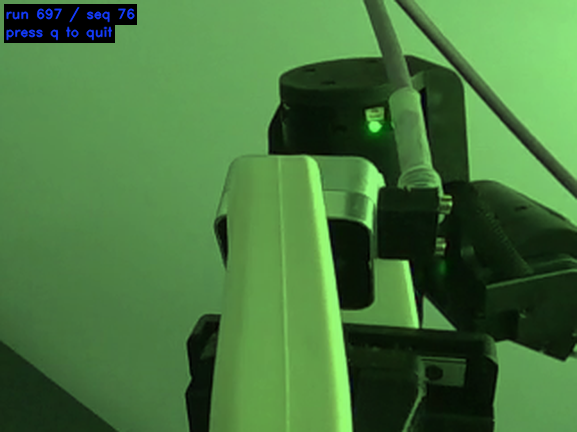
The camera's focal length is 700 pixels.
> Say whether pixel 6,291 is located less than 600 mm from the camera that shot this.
no
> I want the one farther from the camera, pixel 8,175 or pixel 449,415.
pixel 8,175
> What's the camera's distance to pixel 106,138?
around 753 mm
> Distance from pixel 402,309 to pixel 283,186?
around 150 mm
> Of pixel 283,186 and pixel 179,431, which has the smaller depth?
pixel 283,186
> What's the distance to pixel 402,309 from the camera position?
around 233 mm
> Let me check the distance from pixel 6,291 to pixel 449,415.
around 660 mm
